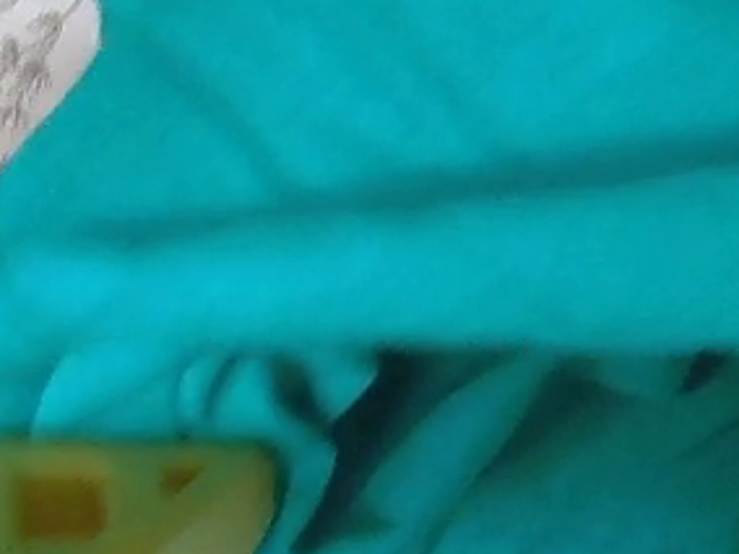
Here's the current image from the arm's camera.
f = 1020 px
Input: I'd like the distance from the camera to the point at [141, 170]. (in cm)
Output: Somewhere near 8.2 cm.
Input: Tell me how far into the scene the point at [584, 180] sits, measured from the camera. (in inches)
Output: That's 3.2 in.
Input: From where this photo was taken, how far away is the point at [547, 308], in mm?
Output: 77 mm from the camera.
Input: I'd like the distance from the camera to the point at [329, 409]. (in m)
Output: I'd say 0.139 m.
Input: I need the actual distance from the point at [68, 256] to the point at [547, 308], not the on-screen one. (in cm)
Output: Approximately 3.6 cm.
